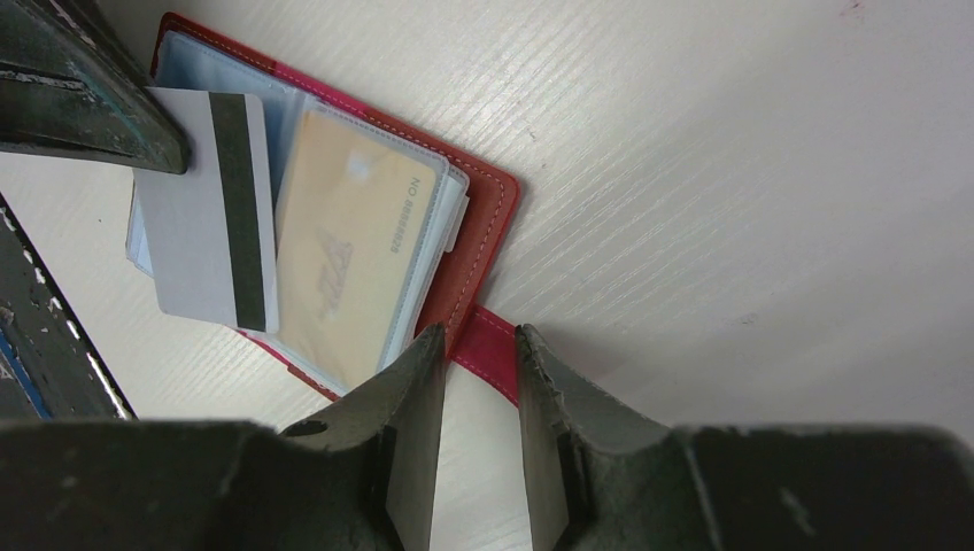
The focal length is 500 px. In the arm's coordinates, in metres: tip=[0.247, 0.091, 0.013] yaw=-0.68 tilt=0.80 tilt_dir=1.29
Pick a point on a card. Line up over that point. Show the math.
Card: at (208, 212)
Going straight down, the gripper lands at: (488, 326)
Gap right in the picture ~ -0.103 m
Gap up in the picture ~ 0.034 m
Picture right, in the arm's axes = (cos(yaw), sin(yaw)) = (cos(-0.68), sin(-0.68)) = (0.778, -0.629)
Picture up, in the arm's axes = (-sin(yaw), cos(yaw)) = (0.629, 0.778)
Move = gap right * picture right + gap up * picture up = -0.103 * (0.778, -0.629) + 0.034 * (0.629, 0.778) = (-0.059, 0.091) m
Target = tip + move = (0.247, 0.091) + (-0.059, 0.091) = (0.188, 0.182) m
Distance to move = sqrt((-0.059)**2 + 0.091**2) = 0.108 m
Lined up already (within 0.02 m)? 0.108 >= 0.02, so no
